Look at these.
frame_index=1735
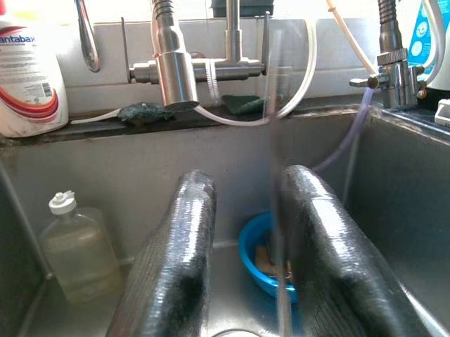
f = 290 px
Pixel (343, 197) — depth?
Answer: approx. 48.0 cm
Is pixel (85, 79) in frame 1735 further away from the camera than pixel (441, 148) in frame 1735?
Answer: yes
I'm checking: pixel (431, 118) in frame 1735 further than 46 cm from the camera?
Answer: no
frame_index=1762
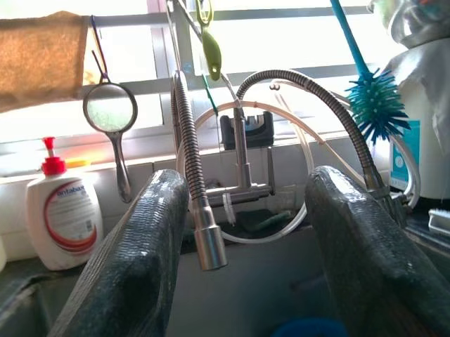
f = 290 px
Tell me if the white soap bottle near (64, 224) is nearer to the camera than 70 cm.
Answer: yes
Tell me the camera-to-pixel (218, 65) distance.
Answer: approx. 37.5 cm
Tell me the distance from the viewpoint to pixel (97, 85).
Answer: approx. 42.3 cm
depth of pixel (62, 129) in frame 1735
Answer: approx. 36.5 cm
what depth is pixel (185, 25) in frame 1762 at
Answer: approx. 42.4 cm
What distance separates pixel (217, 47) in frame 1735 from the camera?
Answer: approx. 40.2 cm
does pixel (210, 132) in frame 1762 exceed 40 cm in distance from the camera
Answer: yes
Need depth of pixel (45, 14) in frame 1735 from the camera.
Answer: approx. 37.3 cm
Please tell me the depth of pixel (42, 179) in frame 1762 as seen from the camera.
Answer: approx. 38.2 cm
